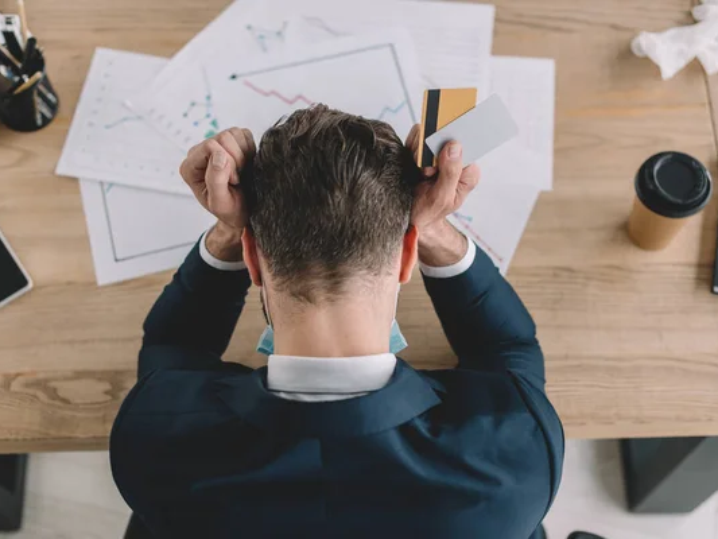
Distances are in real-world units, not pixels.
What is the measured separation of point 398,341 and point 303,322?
0.71ft

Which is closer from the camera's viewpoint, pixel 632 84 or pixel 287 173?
pixel 287 173

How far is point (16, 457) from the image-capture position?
1500 mm

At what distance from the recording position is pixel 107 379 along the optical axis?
3.02 feet

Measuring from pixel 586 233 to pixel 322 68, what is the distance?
1.44 feet

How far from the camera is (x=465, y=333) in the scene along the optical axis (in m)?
0.93

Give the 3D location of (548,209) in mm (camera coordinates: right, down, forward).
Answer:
(255, -80, 1015)

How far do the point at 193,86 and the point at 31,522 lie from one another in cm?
99

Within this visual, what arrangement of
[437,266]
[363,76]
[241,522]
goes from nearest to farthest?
[241,522], [437,266], [363,76]

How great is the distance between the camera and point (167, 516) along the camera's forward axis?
2.39 feet

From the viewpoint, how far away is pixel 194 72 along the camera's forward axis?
42.7 inches

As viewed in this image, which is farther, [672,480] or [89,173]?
[672,480]

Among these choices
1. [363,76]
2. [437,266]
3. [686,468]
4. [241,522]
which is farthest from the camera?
[686,468]

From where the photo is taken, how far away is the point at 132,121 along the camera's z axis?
1061mm

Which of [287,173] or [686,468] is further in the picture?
[686,468]

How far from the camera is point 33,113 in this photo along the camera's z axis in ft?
3.33

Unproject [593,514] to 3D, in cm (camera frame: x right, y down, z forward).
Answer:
(48, 50, 154)

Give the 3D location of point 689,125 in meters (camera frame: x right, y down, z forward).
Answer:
(0.46, -0.20, 1.07)

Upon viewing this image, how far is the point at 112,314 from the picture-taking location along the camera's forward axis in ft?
3.13

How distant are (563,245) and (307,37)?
48 centimetres

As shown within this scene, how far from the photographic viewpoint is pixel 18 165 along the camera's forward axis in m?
1.02

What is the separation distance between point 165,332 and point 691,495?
1071mm

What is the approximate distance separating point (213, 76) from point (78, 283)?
35cm
